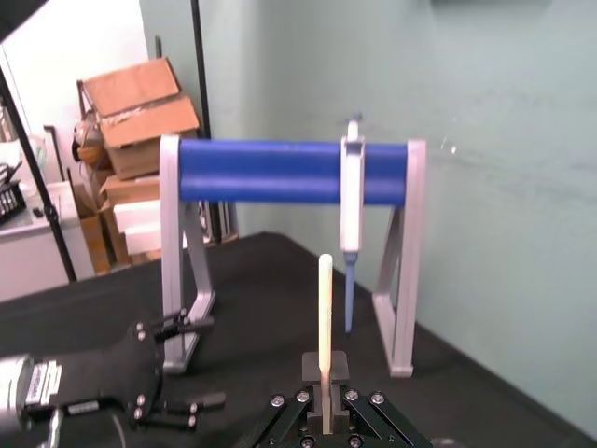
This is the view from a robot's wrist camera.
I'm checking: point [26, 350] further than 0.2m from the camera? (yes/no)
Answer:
Yes.
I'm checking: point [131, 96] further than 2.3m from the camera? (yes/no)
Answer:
No.
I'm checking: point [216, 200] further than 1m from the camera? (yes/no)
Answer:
No.
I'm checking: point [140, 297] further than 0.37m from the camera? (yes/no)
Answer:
Yes.
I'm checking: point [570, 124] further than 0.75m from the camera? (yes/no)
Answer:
No.
